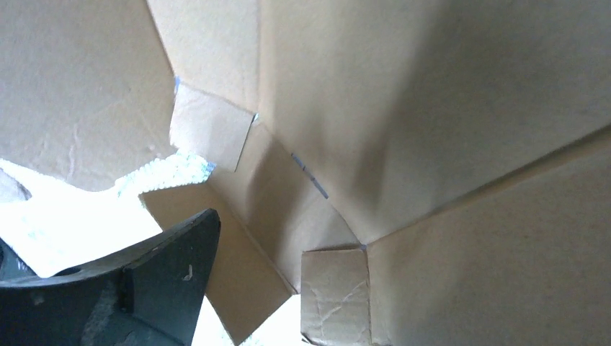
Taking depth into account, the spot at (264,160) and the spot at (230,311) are 2.7 in apart.
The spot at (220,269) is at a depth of 5.6 in.
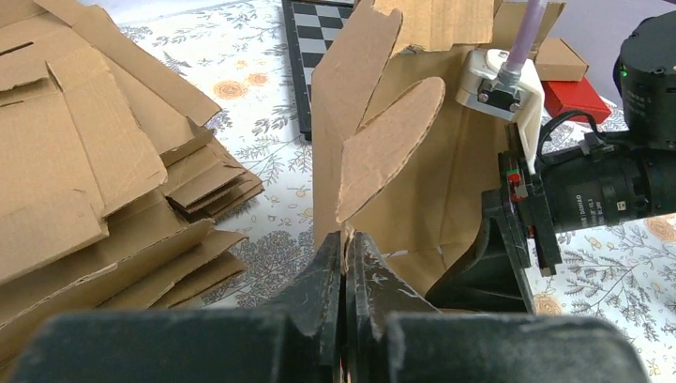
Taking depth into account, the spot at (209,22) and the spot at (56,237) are 16.8 in apart.
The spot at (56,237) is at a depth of 9.5 in.
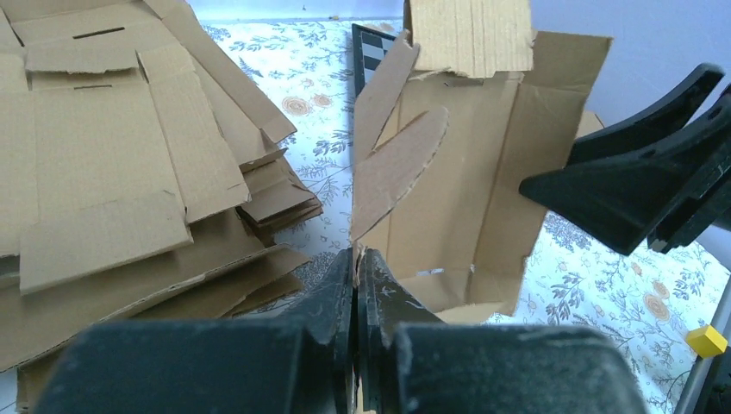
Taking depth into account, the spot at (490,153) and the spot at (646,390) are 13.0 in apart.
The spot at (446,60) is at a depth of 7.9 in.
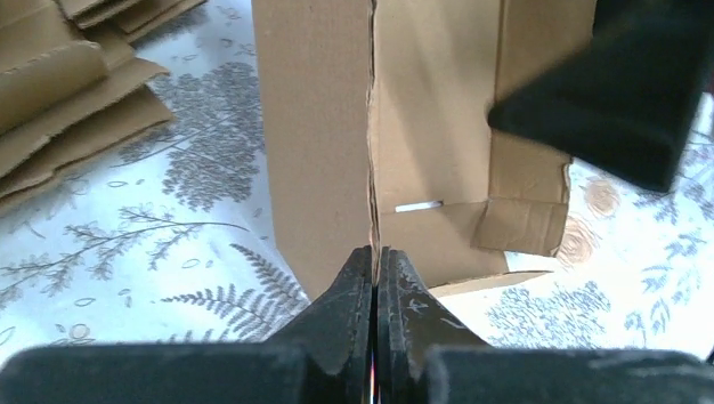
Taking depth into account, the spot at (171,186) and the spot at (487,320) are 7.5 in apart.
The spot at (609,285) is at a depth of 11.6 in.
